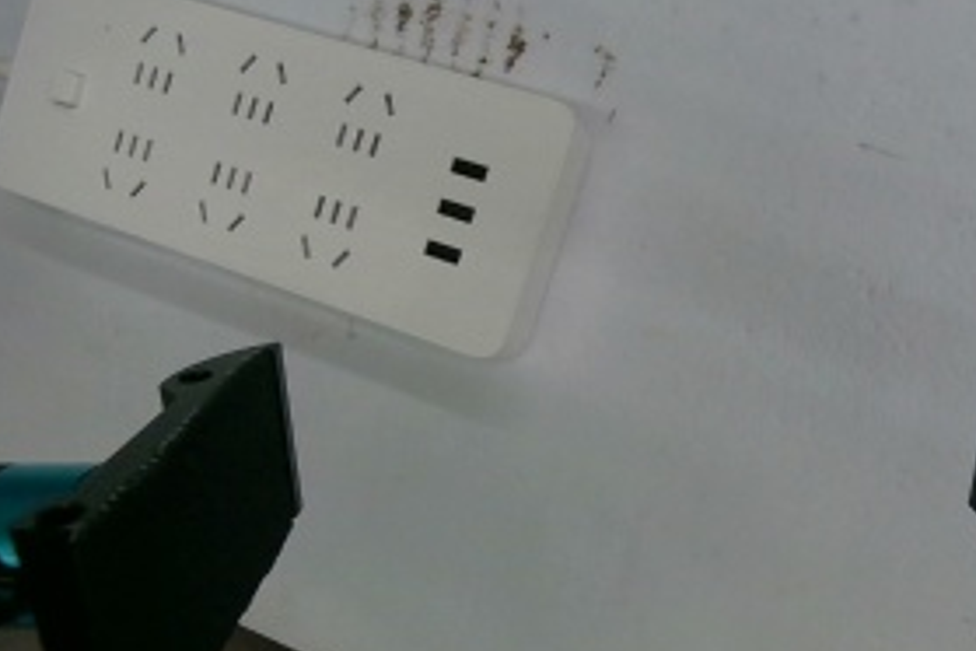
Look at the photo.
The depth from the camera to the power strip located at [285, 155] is 25.8 cm.
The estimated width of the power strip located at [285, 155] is 8.6 cm.
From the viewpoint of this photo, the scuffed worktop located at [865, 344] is 24.6 cm away.
